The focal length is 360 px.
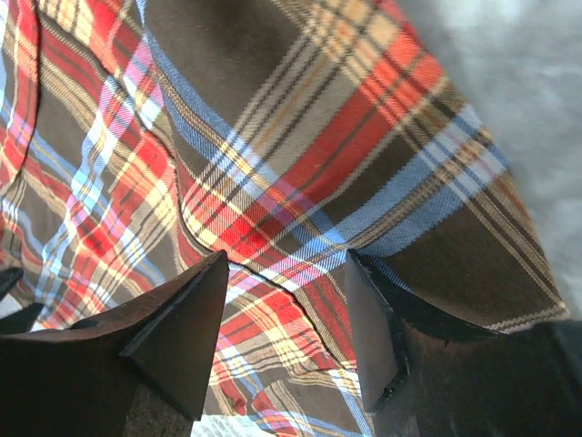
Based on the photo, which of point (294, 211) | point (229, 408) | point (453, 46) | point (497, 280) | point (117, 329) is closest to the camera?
point (117, 329)

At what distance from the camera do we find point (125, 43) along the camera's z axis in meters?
0.149

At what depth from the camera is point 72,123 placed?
0.204 meters

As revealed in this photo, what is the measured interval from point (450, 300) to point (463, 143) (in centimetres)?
5.9

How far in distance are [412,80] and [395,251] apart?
6.0 cm

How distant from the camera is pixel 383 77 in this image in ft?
0.333

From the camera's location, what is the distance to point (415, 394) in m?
0.061

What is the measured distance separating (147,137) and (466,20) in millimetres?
144

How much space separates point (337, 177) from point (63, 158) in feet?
0.653

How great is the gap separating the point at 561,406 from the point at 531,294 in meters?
0.097

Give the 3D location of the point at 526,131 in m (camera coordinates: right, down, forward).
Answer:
(0.061, -0.023, 0.095)

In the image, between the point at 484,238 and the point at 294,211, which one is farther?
the point at 294,211

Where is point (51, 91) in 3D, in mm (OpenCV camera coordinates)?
(-139, -70, 199)

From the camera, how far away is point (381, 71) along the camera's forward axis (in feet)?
0.331

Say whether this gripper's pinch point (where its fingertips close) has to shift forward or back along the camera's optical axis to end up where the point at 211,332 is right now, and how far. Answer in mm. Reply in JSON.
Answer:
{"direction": "back", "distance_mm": 27}

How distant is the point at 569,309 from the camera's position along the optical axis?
0.112 meters

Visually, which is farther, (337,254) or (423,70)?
(337,254)

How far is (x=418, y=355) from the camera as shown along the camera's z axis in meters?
0.058

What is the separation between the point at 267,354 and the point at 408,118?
166mm

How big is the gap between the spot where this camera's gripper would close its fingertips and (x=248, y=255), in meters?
0.026

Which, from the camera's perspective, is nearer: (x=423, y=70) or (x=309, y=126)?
(x=423, y=70)

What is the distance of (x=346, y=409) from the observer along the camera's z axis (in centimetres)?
20.2

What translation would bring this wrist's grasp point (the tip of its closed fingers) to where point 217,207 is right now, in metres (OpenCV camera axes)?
(-0.030, -0.023, 0.006)

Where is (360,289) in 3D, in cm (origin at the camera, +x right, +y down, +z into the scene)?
(2.0, 2.3, 11.4)

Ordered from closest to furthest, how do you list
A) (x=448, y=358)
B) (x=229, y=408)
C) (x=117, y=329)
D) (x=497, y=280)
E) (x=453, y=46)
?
1. (x=448, y=358)
2. (x=117, y=329)
3. (x=453, y=46)
4. (x=497, y=280)
5. (x=229, y=408)

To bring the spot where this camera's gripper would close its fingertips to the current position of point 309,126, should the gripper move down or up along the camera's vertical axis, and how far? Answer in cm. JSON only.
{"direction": "up", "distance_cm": 4.8}

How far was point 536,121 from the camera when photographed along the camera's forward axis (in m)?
0.092
